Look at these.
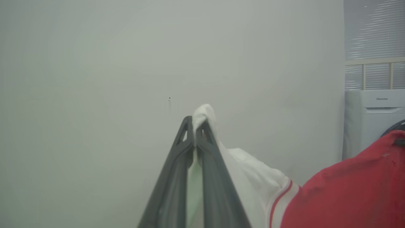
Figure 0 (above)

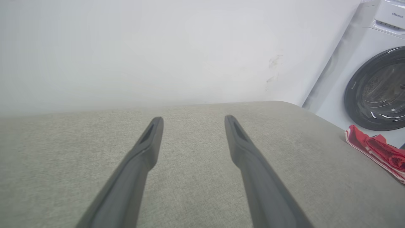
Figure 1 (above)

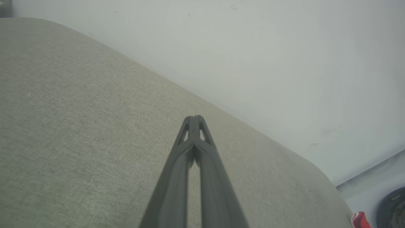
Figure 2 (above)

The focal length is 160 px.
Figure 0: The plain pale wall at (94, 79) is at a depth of 0.471 metres.
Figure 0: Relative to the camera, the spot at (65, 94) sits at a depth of 0.443 metres.
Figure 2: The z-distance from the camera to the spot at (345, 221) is 0.383 metres.
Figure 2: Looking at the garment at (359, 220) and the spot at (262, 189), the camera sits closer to the spot at (262, 189).
